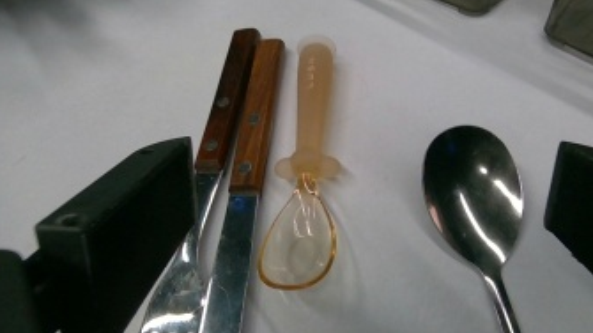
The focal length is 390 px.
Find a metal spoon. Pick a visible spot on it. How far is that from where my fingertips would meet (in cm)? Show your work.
Where the fingertips would meet: pixel (361, 146), depth ≈ 11.2 cm
Metal spoon: pixel (473, 193), depth ≈ 13.4 cm
Ahead = object depth − fingertip depth = 13.4 − 11.2 = 2.2 cm
Right of the fingertips ≈ 4.1 cm
Down from the fingertips ≈ 1.8 cm
Distance = √(ahead² + right² + down²) = √(2.2² + 4.1² + 1.8²) = 5.0 cm
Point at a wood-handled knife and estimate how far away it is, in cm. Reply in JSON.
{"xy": [245, 204], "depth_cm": 15.3}
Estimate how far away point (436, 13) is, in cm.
22.6
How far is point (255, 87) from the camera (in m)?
0.191
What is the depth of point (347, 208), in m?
0.151
